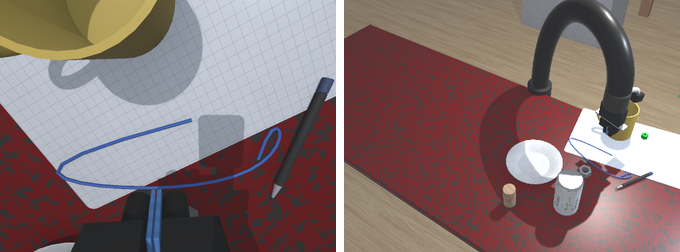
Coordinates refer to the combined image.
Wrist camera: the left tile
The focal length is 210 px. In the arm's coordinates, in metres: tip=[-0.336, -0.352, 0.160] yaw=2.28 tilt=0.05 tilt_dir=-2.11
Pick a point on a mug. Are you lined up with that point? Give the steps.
Mug: pixel (83, 28)
Spot straight below the gripper: (163, 137)
Offset right in the picture ≈ -0.056 m
Offset up in the picture ≈ 0.094 m
Picture right, in the arm's axes = (cos(yaw), sin(yaw)) = (cos(2.28), sin(2.28)) = (-0.651, 0.759)
Picture up, in the arm's axes = (-sin(yaw), cos(yaw)) = (-0.759, -0.651)
Move = offset right × picture right + offset up × picture up = -0.056 × (-0.651, 0.759) + 0.094 × (-0.759, -0.651) = (-0.035, -0.104) m
Goal = tip + move = (-0.336, -0.352) + (-0.035, -0.104) = (-0.371, -0.456) m
Distance to move = √((-0.035)² + (-0.104)²) = 0.110 m
Lined up (within 0.02 m)? 0.110 ≥ 0.02, so no
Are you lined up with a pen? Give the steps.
Pen: pixel (302, 133)
Spot straight below the gripper: (163, 137)
Offset right in the picture ≈ 0.126 m
Offset up in the picture ≈ 0.001 m
Picture right, in the arm's axes = (cos(yaw), sin(yaw)) = (cos(2.28), sin(2.28)) = (-0.651, 0.759)
Picture up, in the arm's axes = (-sin(yaw), cos(yaw)) = (-0.759, -0.651)
Move = offset right × picture right + offset up × picture up = 0.126 × (-0.651, 0.759) + 0.001 × (-0.759, -0.651) = (-0.083, 0.095) m
Goal = tip + move = (-0.336, -0.352) + (-0.083, 0.095) = (-0.419, -0.257) m
Distance to move = √((-0.083)² + 0.095²) = 0.126 m
Lined up (within 0.02 m)? 0.126 ≥ 0.02, so no
